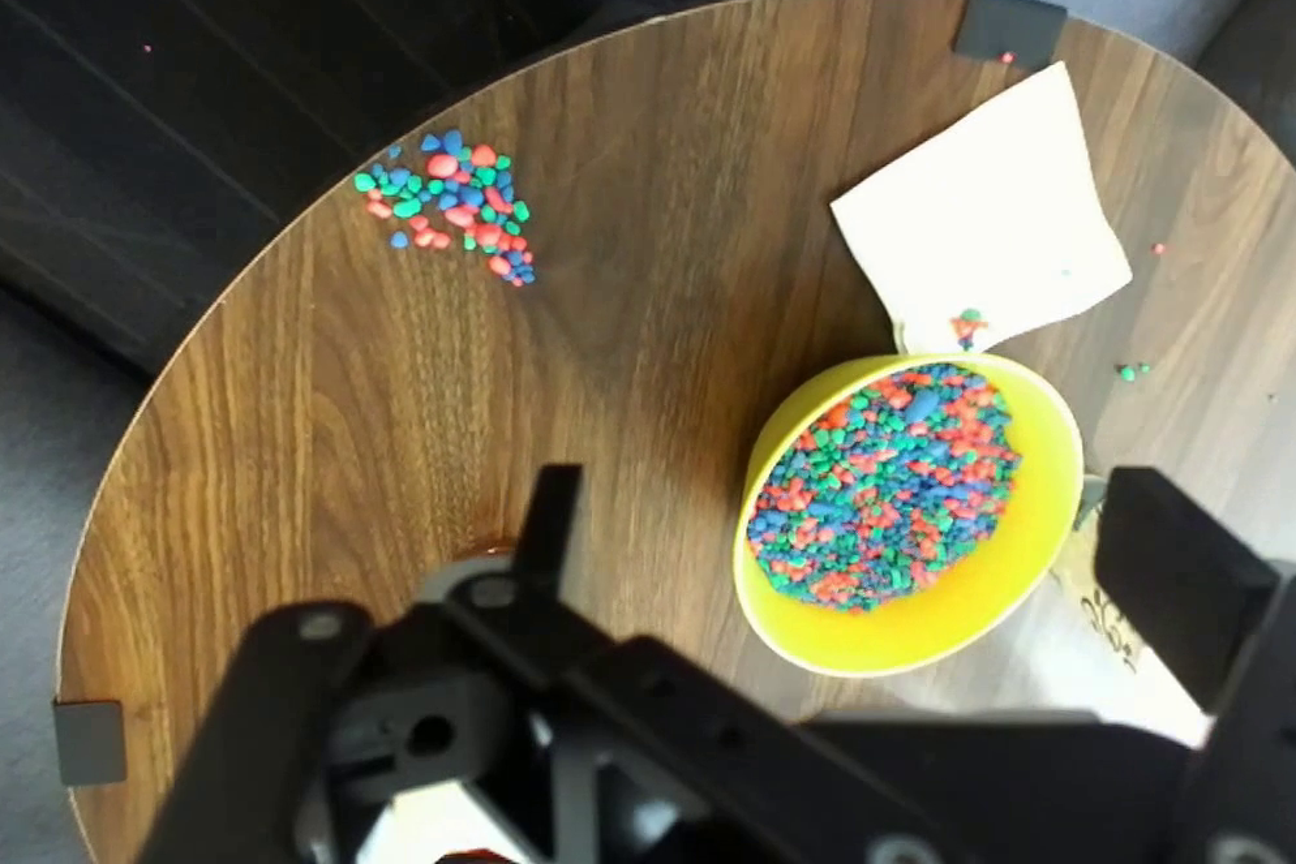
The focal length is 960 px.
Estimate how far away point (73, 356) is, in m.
1.26
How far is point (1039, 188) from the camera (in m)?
0.45
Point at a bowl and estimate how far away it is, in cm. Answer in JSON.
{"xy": [930, 624], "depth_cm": 49.4}
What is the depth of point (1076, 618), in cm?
60.4
